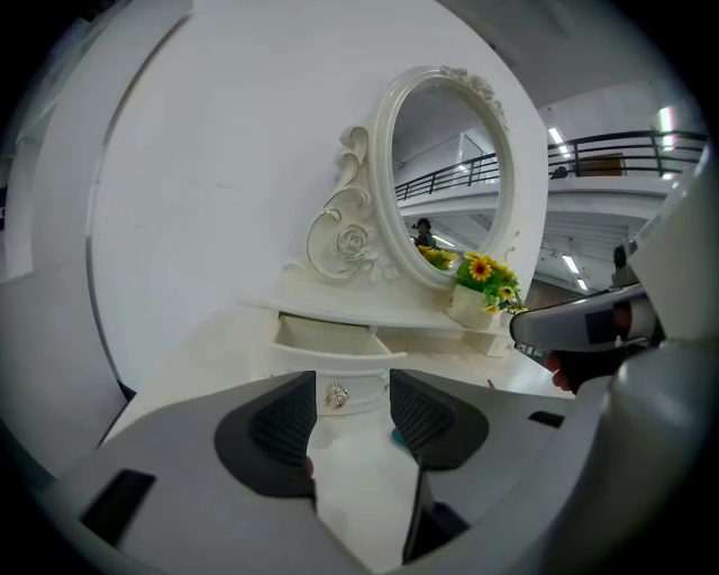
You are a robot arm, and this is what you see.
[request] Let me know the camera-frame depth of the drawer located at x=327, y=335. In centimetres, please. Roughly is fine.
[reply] 24
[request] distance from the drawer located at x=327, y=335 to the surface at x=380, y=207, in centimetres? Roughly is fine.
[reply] 26
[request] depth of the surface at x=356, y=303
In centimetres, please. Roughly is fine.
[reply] 29
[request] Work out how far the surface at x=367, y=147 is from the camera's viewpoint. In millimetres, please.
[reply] 272
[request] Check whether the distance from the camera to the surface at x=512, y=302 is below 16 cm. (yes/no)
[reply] No.
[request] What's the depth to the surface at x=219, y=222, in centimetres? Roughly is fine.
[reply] 32
